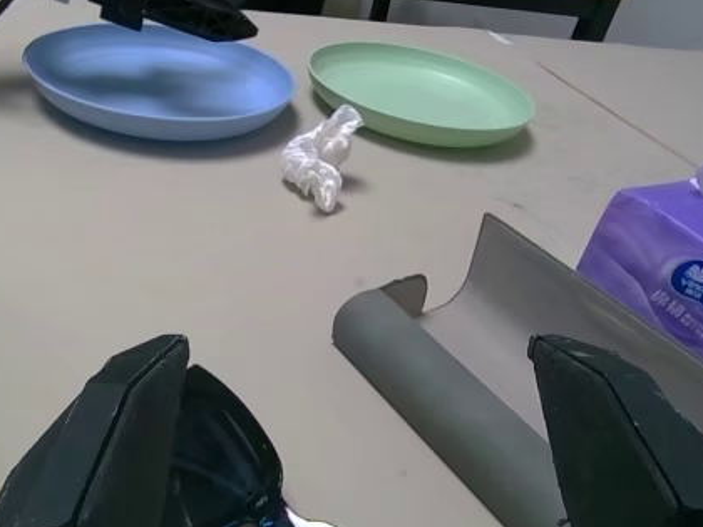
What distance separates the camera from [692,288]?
0.327 meters

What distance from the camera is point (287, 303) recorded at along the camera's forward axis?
314mm

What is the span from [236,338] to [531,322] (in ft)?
0.444

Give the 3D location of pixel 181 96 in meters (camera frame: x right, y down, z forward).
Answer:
(-0.126, -0.124, 0.487)

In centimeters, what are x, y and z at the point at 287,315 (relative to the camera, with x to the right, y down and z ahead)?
(-3.0, 2.4, 30.6)

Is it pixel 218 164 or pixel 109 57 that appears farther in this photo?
pixel 109 57

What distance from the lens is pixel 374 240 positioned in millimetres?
383

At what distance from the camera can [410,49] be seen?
2.110ft

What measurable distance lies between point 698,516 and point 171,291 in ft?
0.835

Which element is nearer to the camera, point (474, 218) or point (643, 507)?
point (643, 507)

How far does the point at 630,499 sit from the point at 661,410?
14 mm

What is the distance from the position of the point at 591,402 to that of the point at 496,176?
0.408 meters

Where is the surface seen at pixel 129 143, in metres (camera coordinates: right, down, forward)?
(-0.141, -0.077, 0.414)

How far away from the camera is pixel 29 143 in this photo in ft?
1.264

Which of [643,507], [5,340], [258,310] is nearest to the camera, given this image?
[643,507]

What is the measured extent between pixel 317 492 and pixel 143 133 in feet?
0.894

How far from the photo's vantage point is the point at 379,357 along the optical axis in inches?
10.97

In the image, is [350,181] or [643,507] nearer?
[643,507]

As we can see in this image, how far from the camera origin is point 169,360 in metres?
0.109

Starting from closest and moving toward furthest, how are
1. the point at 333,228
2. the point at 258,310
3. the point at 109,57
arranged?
1. the point at 258,310
2. the point at 333,228
3. the point at 109,57

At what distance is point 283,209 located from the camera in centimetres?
38.8

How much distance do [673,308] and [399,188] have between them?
0.597ft

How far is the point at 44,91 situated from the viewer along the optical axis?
1.350 ft
